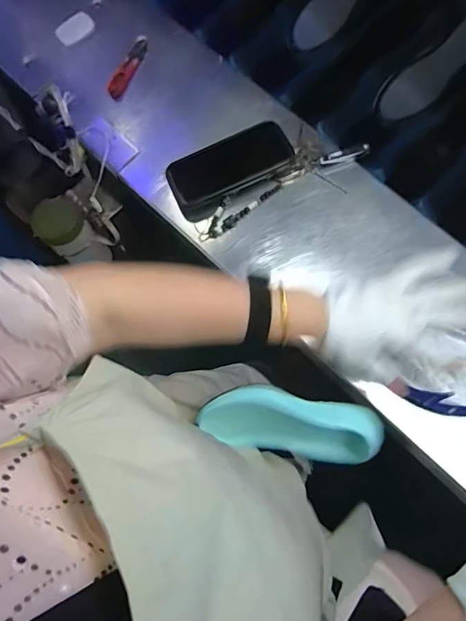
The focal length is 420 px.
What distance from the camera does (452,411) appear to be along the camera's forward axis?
1.469 feet

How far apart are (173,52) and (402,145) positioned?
36.6 centimetres

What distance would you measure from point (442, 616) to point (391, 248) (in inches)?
16.08

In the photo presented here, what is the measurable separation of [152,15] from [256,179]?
33.1 centimetres

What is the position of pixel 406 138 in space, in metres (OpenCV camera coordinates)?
(0.261, -0.247, 0.649)

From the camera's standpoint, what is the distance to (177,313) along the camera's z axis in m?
0.366

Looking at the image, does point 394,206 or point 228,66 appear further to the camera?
point 228,66

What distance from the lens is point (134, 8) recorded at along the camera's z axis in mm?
718

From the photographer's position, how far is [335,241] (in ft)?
1.818

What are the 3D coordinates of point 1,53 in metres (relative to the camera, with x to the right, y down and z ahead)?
(-0.350, -0.381, 0.722)

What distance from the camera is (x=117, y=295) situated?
0.345 metres

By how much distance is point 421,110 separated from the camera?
649mm

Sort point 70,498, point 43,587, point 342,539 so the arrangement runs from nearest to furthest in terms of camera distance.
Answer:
point 43,587, point 70,498, point 342,539

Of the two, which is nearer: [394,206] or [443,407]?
[443,407]

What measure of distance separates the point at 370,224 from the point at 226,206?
191mm

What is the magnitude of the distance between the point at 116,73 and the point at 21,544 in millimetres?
669

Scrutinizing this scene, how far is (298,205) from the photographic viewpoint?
22.77 inches

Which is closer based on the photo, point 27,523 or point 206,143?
point 27,523

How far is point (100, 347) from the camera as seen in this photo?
367 mm

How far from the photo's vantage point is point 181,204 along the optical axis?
0.585 metres

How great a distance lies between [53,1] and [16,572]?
841 mm

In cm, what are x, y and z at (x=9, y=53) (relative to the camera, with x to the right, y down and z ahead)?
(-33.5, -37.8, 71.8)

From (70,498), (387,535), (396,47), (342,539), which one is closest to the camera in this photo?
(70,498)
